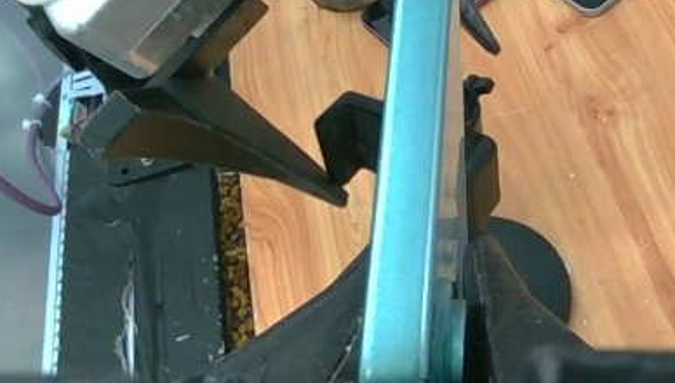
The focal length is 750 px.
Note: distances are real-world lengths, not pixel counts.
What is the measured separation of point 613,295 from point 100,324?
353mm

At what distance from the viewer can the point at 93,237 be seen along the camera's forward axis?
60.2cm

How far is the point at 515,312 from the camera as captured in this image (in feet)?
0.315

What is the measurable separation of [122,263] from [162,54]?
1.372ft

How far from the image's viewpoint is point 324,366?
3.28 inches

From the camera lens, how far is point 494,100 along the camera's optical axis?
55.4cm

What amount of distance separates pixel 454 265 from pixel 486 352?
20mm

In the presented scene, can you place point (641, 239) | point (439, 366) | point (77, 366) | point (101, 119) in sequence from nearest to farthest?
point (439, 366), point (101, 119), point (641, 239), point (77, 366)

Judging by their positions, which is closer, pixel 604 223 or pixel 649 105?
pixel 604 223

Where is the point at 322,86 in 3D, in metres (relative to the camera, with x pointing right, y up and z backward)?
(-0.010, 0.086, -0.613)

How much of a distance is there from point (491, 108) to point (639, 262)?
163 millimetres

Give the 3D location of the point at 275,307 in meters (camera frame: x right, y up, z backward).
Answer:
(-0.039, -0.078, -0.527)

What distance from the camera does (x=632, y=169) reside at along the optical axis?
489 mm

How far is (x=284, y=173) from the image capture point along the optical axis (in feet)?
0.978

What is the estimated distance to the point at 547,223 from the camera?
0.491 meters

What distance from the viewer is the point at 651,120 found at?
1.647ft

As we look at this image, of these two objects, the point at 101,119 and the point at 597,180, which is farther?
the point at 597,180

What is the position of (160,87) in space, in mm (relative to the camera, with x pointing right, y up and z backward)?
(-58, 35, -266)

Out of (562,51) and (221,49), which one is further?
(562,51)

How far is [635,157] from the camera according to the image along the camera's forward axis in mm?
493

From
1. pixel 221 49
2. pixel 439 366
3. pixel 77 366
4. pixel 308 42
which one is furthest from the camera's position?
pixel 308 42

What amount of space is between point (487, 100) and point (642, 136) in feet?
0.392
